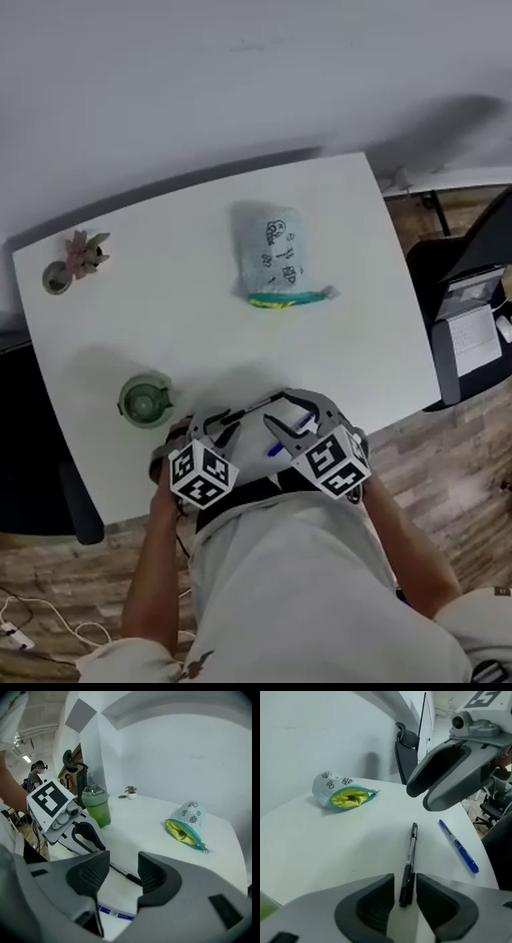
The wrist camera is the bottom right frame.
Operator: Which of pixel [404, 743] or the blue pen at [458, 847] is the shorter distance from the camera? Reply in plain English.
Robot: It looks like the blue pen at [458, 847] is nearer.
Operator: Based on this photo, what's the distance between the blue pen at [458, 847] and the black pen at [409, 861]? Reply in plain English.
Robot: Roughly 3.7 inches in a straight line.
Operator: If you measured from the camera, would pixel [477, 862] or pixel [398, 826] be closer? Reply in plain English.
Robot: Pixel [477, 862] is closer to the camera.
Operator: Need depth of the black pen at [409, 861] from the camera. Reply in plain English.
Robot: About 5.0 inches from the camera.
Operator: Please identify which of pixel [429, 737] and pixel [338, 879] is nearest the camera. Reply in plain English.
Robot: Pixel [338, 879], by the look of it.
